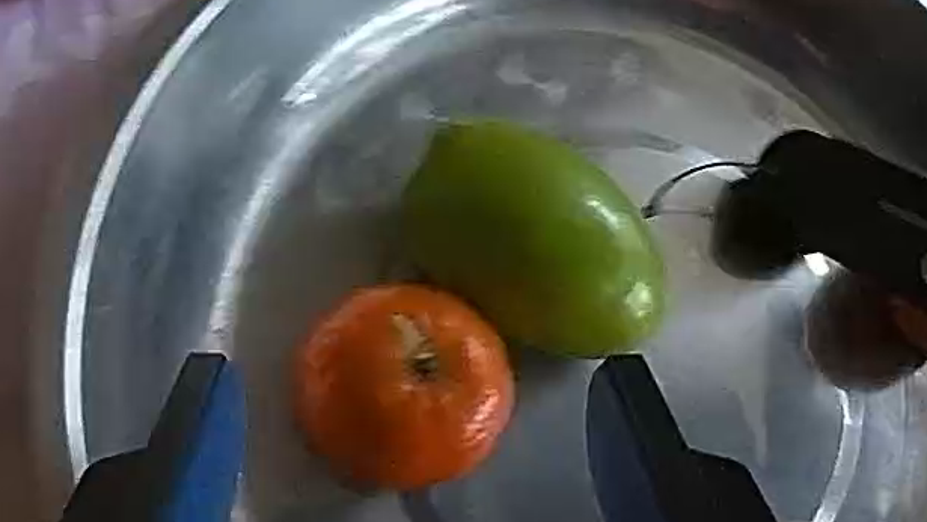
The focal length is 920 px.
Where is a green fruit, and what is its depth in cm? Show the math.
Pixel: (517, 225)
Edges: (424, 155), (654, 328)
Size in pixels = √((654 − 424)² + (328 − 155)²) = 288 px
True size ≈ 5.5 cm
Depth = focal length × true size ÷ size in pixels = 920 × 5.5 ÷ 288 = 17.6 cm
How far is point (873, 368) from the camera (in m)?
0.196
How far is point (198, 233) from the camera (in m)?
0.175
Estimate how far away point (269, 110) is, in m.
0.187
